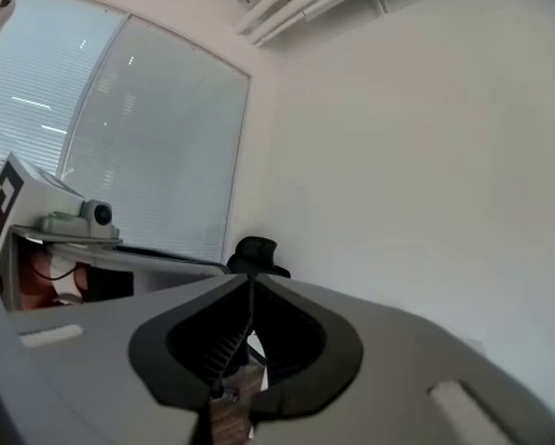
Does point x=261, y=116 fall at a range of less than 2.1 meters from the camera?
Yes.

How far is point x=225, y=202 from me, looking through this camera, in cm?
Depth: 142.0 centimeters.

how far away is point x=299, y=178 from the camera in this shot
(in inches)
That's 55.7 inches.

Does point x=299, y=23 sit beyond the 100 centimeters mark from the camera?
Yes.

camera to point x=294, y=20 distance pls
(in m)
Roughly 1.029 meters.

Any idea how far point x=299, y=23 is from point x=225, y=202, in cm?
Around 211.4 centimeters.

